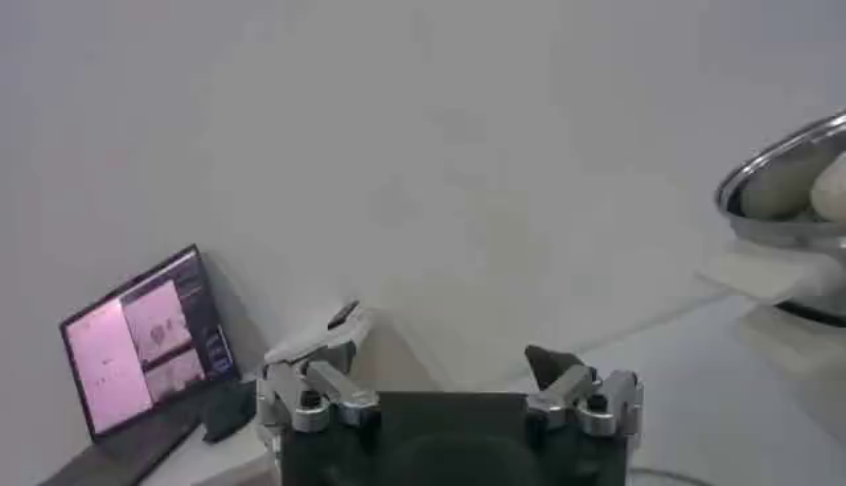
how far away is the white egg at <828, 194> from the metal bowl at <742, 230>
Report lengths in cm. Somewhere around 13.2 cm.
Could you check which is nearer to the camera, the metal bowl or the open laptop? The metal bowl is closer.
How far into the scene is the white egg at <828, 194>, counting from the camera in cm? Looks like 37.7 cm.
